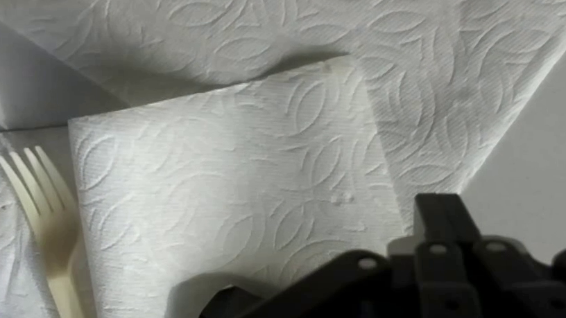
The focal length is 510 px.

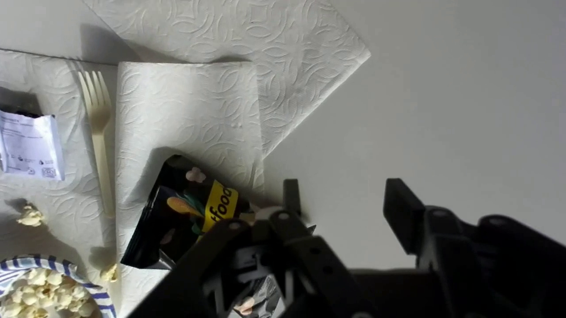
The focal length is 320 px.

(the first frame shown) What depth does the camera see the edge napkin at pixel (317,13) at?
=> About 24.4 cm.
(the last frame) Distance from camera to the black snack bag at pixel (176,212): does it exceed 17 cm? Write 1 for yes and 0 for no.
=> 1
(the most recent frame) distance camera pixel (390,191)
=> About 16.0 cm.
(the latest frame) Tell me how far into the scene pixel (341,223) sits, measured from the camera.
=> About 38.2 cm.
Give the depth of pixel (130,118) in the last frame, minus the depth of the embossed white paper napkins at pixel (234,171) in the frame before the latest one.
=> 5.9 cm.
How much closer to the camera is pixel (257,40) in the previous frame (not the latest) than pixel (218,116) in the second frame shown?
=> 10.3 cm.
